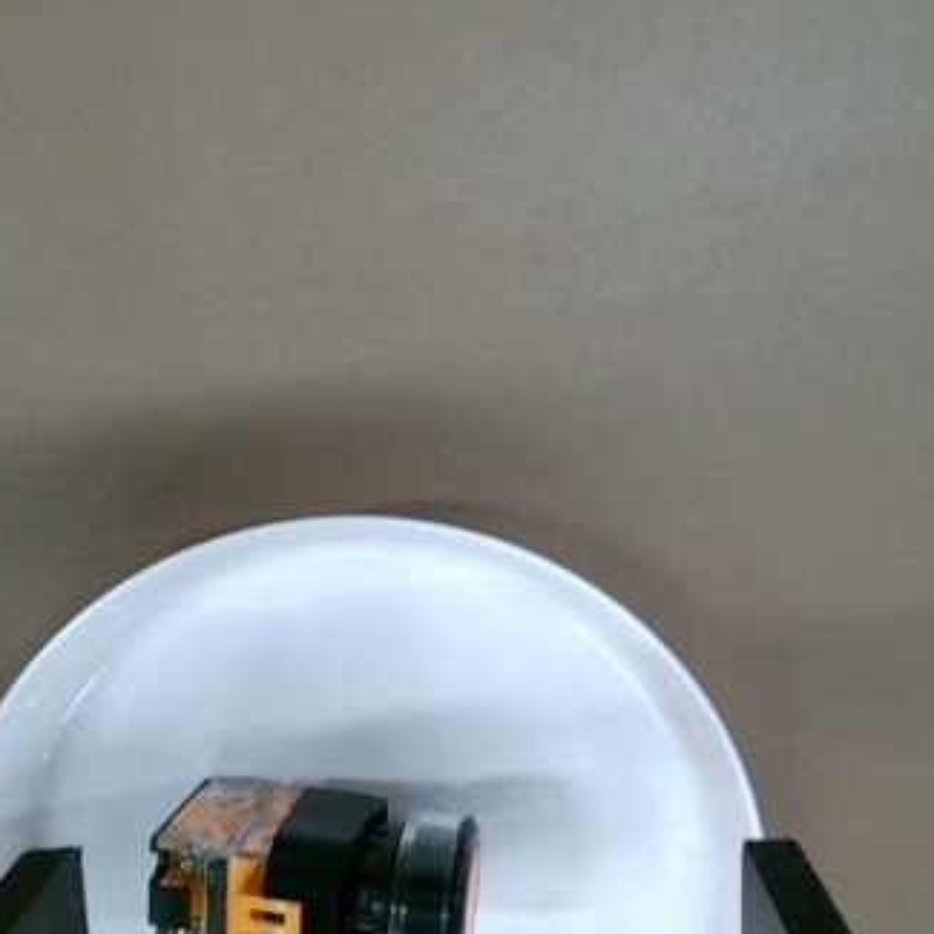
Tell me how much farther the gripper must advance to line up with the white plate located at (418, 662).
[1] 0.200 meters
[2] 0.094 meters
[2] 0.094 meters
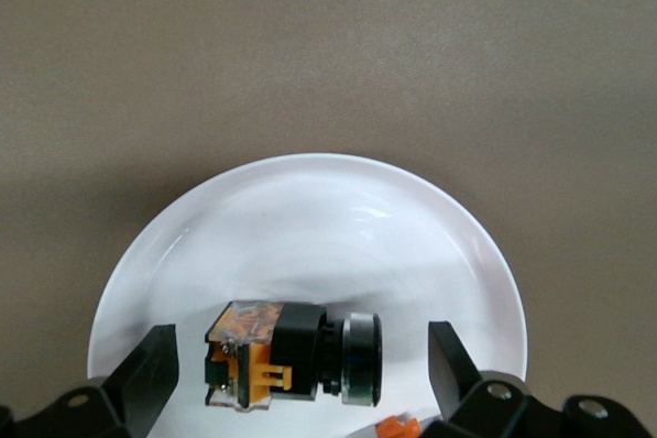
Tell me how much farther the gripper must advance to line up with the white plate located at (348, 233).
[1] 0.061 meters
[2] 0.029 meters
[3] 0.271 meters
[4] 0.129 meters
[2] 0.029 meters
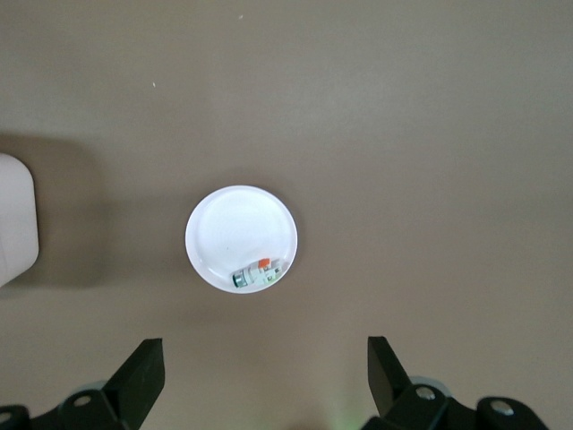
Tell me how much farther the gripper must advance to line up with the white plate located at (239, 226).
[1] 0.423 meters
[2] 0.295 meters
[1] 0.423 meters
